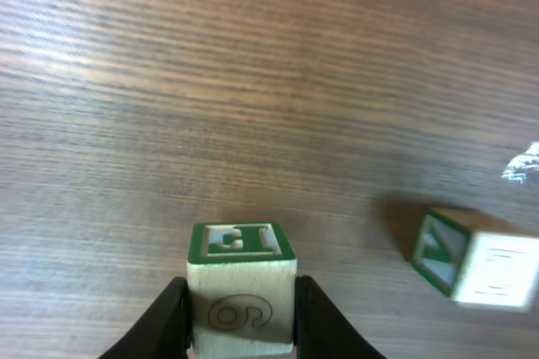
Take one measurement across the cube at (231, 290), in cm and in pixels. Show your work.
Physical size ≈ 2.8 cm
Endpoints: (189, 291), (294, 289)
Size in pixels = √((294 - 189)² + (291 - 289)²) = 105 px
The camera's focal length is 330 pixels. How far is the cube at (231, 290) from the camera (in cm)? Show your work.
Depth = focal length × physical size / size in pixels = 330 × 2.8 / 105 = 8.8 cm
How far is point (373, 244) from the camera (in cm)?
14.5
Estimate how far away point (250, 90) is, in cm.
12.5
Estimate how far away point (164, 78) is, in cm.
12.2
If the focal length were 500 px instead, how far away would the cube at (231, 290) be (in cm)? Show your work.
Depth = focal length × physical size / size in pixels = 500 × 2.8 / 105 = 13.3 cm
